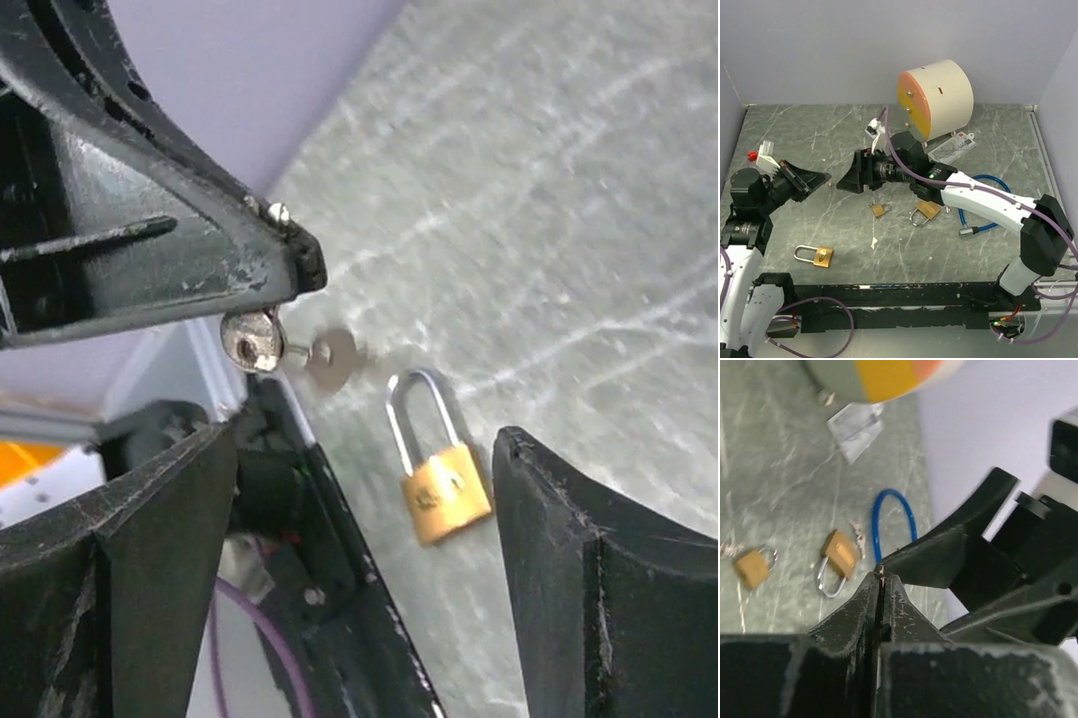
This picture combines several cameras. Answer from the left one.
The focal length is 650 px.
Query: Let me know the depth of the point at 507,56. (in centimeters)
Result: About 45.3 centimeters.
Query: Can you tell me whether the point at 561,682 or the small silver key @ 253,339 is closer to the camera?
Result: The point at 561,682.
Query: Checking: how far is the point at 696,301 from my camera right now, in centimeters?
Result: About 32.9 centimeters.
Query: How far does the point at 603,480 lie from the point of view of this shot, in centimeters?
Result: About 34.5 centimeters.
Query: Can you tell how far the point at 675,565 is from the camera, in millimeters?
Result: About 61 millimeters.
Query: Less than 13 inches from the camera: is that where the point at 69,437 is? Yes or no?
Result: No.
